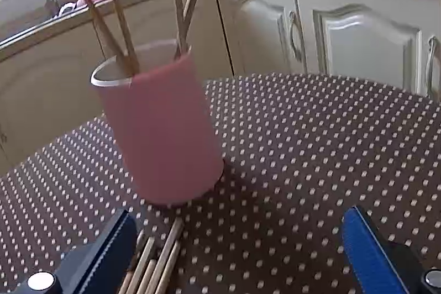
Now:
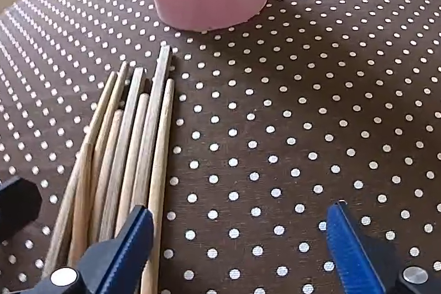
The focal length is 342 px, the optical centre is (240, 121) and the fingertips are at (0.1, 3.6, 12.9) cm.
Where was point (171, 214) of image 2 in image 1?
out of view
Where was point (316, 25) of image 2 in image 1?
[269, 201]
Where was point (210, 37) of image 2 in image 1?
[173, 212]
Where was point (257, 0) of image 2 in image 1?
[212, 175]
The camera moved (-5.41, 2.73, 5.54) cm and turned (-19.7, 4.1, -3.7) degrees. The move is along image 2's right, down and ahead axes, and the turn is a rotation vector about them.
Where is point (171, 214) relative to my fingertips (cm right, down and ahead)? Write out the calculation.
Same point in image 1: out of view, so can't triangulate
Depth ≈ 13.5 cm
Right of the camera = (x - centre x) * depth / focal length = (171 - 240) * 13.5 / 342 = -2.7 cm
Down from the camera = (y - centre y) * depth / focal length = (214 - 121) * 13.5 / 342 = 3.7 cm
From the fingertips = (right, down, depth) - fingertips = (-2.7, 3.7, 13.5) - (0.1, 3.6, 12.9) = (-2.8, 0.1, 0.6) cm
Between the fingers? maybe
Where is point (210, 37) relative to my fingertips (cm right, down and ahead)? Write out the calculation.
Same point in image 1: (173, 212)
Lens distortion: small
With the camera's turn undone = (173, 212) rotated by (19.7, -4.1, 3.7) degrees = (147, 88)
Parallax in x = 147 - 210 = -63 px
Pixels from centre = 147 - 240 = -93 px
Depth = (focal length * move right - pixels from centre * move ahead) / parallax = (342 * (-5.41) - (-93) * 5.54) / (-63) = (-1850.22 - (-515.22)) / (-63) = -1335 / (-63) = 21.2 cm
Right of the camera ≈ -1.9 cm
Down from the camera ≈ -5.4 cm
From the fingertips = (right, down, depth) - fingertips = (-1.9, -5.4, 21.2) - (0.1, 3.6, 12.9) = (-2.0, -9.0, 8.3) cm
Between the fingers? no
